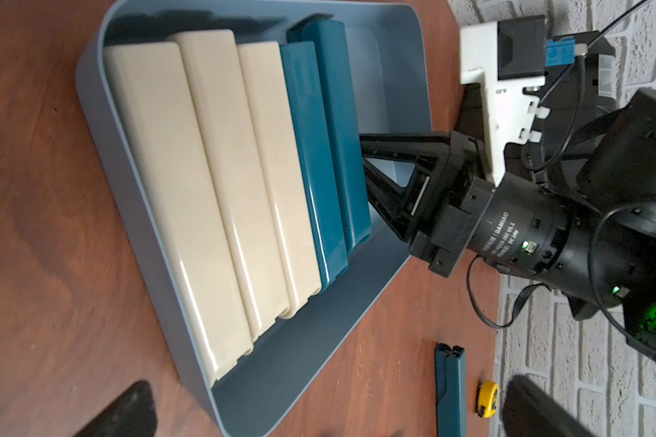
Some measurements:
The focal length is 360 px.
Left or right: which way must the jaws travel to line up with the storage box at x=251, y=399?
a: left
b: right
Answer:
a
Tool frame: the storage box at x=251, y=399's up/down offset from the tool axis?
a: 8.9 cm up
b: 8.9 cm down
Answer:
b
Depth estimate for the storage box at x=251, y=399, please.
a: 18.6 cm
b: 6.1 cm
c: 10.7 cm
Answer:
a
